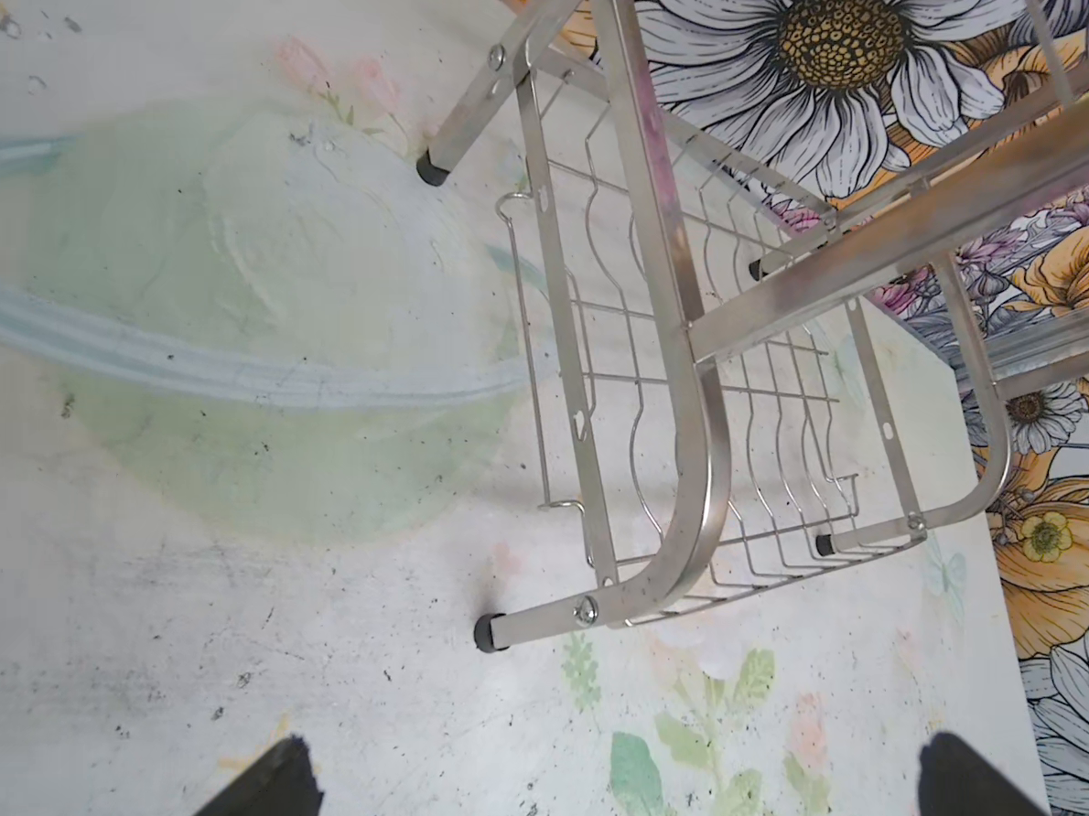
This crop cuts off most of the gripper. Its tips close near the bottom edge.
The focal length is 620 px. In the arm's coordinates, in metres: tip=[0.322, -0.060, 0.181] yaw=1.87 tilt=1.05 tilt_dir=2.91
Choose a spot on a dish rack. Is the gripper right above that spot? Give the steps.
Dish rack: at (658, 229)
Spot straight below the gripper: (291, 727)
Offset right in the image ≈ 0.047 m
Offset up in the image ≈ 0.142 m
Image right, in the arm's axes = (cos(yaw), sin(yaw)) = (cos(1.87), sin(1.87)) = (-0.295, 0.956)
Image up, in the arm's axes = (-sin(yaw), cos(yaw)) = (-0.956, -0.295)
Move = offset right × image right + offset up × image up = 0.047 × (-0.295, 0.956) + 0.142 × (-0.956, -0.295) = (-0.150, 0.003) m
New position = tip + move = (0.322, -0.060) + (-0.150, 0.003) = (0.172, -0.057) m
Length of the move = √((-0.150)² + 0.003²) = 0.150 m
Lined up (within 0.02 m)? 0.150 ≥ 0.02, so no
